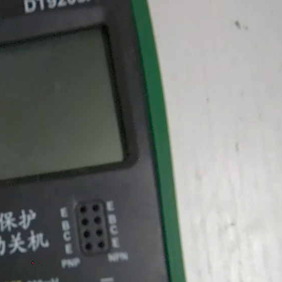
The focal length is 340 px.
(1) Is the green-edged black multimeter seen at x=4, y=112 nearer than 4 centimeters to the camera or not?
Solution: No
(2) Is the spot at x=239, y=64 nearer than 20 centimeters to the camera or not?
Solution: Yes
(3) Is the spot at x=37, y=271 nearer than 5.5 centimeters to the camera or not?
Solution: No
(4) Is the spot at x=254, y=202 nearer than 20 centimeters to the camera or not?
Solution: Yes
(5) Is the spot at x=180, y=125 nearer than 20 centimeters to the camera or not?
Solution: Yes
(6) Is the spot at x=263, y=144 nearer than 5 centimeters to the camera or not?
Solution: No
